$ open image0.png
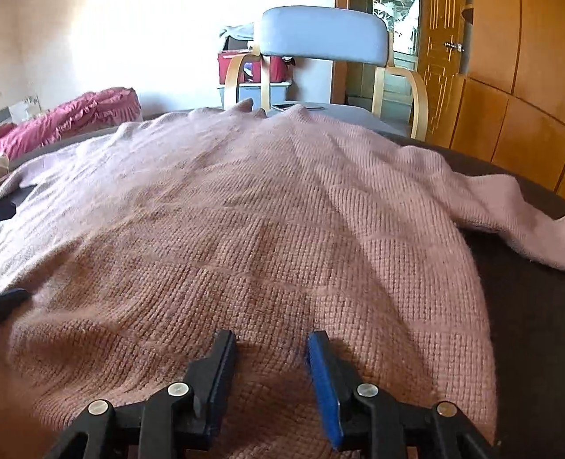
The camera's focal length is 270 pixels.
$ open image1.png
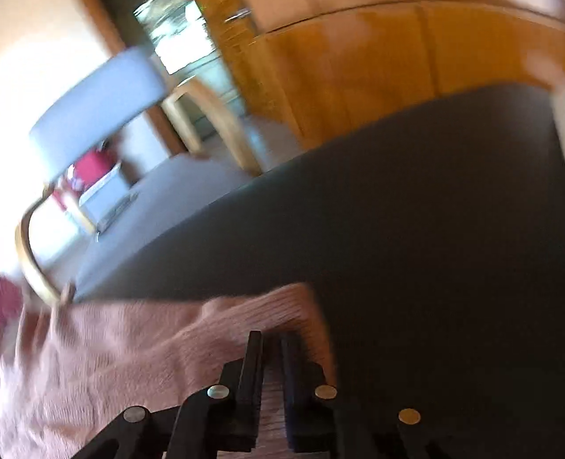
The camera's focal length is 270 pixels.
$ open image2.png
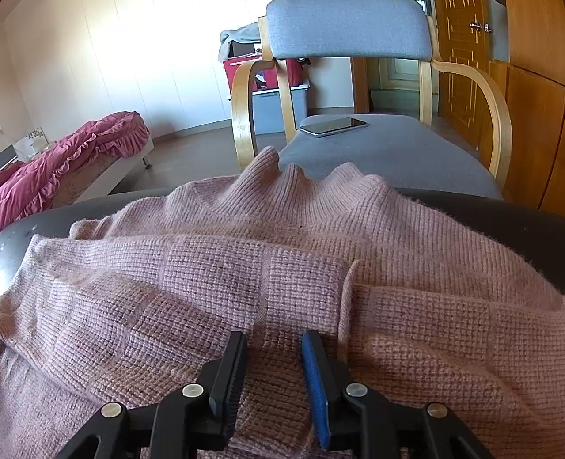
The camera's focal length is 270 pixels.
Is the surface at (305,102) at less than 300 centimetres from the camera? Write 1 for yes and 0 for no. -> 1
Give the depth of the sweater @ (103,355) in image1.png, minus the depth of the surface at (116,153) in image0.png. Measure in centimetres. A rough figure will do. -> -18
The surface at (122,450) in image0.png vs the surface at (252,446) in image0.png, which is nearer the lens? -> surface at (122,450) in image0.png
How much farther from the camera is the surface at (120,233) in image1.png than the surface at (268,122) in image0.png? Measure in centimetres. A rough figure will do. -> 13
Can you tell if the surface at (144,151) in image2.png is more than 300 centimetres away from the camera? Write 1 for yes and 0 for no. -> 0
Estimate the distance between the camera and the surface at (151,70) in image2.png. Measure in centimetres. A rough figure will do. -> 201
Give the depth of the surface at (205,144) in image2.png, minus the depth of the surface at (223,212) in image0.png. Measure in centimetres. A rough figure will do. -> 187
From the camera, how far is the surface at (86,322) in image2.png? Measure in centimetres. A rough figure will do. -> 13
